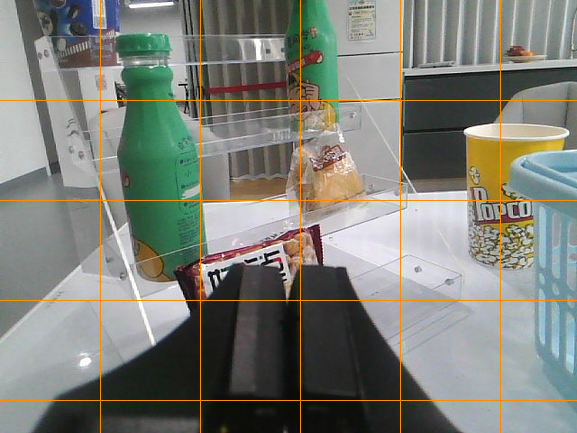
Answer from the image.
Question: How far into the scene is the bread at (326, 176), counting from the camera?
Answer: 481 mm

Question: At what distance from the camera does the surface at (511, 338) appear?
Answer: 447 mm

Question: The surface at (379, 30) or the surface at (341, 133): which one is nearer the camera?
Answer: the surface at (341, 133)

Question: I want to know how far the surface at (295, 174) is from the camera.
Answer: 508 mm

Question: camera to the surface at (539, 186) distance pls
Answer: 322 mm

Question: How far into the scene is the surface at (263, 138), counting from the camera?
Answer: 492 mm

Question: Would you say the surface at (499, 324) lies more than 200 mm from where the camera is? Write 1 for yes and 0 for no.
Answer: 1

